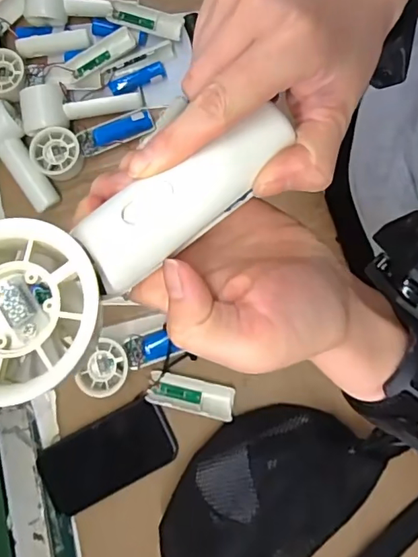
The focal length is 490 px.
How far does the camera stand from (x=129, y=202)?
180mm

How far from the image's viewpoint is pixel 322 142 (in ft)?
0.608

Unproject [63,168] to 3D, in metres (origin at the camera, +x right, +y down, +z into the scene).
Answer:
(-0.174, -0.133, 0.549)

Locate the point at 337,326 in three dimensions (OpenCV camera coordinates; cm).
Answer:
(4.8, 1.3, 20.4)

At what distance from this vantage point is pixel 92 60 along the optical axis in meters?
0.549

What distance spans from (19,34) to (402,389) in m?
0.585

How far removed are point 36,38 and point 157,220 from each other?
502 mm

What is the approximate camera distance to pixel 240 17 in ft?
0.530

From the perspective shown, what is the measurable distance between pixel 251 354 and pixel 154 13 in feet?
1.658

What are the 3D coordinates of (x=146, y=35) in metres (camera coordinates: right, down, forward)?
(-0.080, -0.303, 0.543)

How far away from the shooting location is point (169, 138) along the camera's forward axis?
0.174 meters

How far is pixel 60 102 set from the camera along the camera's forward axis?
54.0 centimetres

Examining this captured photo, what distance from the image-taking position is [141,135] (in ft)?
1.866

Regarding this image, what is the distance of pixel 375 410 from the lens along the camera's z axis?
0.249 m

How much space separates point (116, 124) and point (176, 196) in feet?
1.367

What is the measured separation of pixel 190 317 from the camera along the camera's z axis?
0.183m
